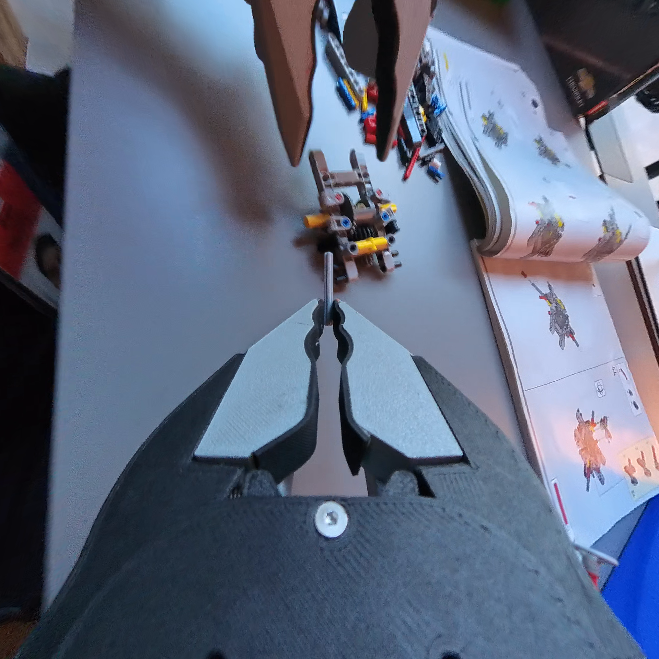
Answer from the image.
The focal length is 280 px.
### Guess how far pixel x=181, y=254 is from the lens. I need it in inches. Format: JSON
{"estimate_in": 6.1}

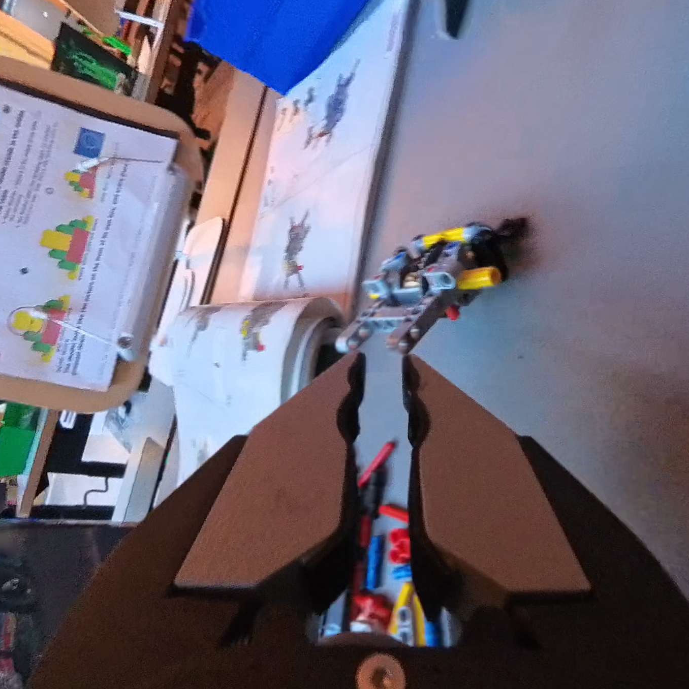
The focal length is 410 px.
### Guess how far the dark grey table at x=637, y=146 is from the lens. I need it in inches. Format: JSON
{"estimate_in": 5.9}

